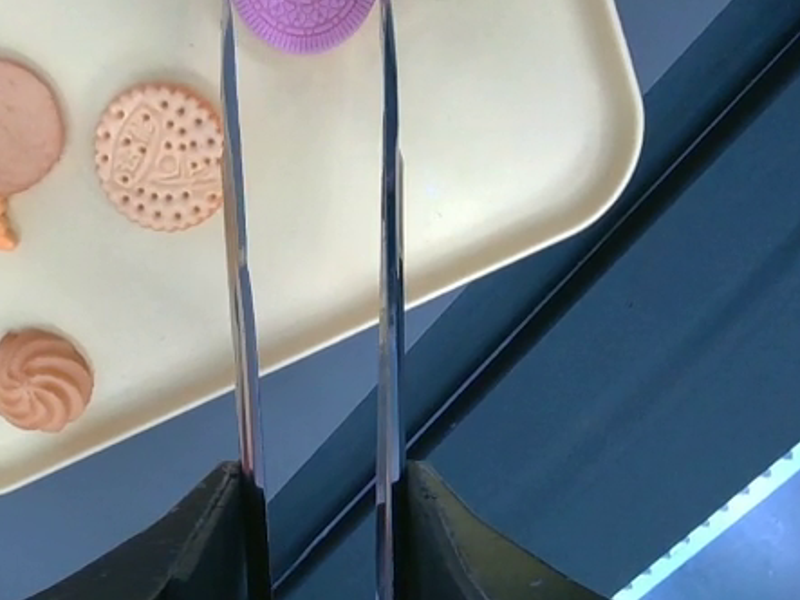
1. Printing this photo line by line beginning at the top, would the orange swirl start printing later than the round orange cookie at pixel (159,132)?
yes
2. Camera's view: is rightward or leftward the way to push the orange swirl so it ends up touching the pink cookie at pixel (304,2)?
rightward
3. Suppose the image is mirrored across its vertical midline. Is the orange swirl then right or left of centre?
right
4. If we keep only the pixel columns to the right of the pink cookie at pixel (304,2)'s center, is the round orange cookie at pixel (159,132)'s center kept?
no
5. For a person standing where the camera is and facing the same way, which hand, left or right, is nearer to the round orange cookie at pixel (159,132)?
left
